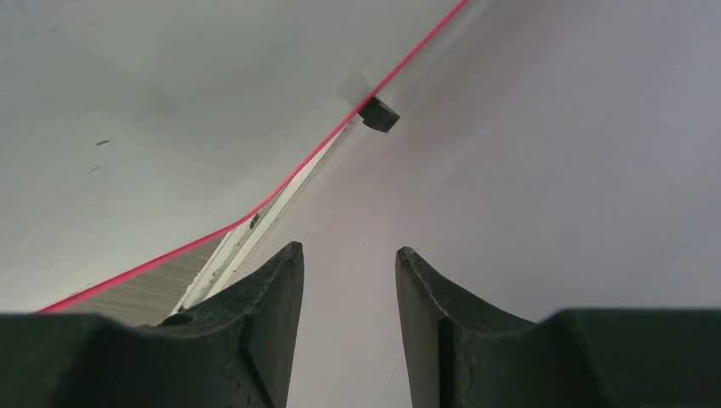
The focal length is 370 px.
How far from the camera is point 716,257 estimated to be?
5.10 inches

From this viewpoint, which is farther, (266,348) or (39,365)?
(266,348)

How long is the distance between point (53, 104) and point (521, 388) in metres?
0.231

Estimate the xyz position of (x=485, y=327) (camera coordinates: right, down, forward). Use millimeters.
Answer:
(24, 22, 68)

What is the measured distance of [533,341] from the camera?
0.136 ft

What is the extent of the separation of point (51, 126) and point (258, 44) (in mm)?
115

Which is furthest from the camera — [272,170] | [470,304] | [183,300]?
[183,300]

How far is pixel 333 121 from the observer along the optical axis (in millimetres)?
230

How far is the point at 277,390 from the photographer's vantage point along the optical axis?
0.101m

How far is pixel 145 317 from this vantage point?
310 mm

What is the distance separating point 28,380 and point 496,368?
0.169 ft

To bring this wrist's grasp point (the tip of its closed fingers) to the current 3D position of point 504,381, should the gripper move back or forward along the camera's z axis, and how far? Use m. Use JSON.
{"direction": "back", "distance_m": 0.099}

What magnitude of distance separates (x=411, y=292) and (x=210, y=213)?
7.20 inches

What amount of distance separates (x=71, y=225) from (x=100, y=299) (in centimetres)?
8.2

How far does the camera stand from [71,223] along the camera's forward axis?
0.756 feet

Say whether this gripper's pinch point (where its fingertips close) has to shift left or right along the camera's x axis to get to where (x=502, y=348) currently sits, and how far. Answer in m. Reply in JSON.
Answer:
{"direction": "right", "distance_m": 0.021}

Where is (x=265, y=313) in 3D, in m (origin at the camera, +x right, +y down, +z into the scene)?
(-0.021, 0.025, 0.087)

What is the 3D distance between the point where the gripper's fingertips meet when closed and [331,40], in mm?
120

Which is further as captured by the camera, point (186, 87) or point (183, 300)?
point (183, 300)

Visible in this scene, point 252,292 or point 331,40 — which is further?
point 331,40

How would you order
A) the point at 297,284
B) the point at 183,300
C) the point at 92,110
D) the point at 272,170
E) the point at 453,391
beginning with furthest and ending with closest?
the point at 183,300 → the point at 272,170 → the point at 92,110 → the point at 297,284 → the point at 453,391

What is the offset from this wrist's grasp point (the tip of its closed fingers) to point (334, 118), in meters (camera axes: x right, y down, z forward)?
(-0.010, -0.074, 0.080)

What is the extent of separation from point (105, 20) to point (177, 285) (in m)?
0.198

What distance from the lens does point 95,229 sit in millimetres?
239

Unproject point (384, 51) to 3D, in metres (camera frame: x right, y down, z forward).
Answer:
(0.016, -0.090, 0.209)

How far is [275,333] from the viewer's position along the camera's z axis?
97 millimetres

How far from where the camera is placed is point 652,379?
0.100 feet
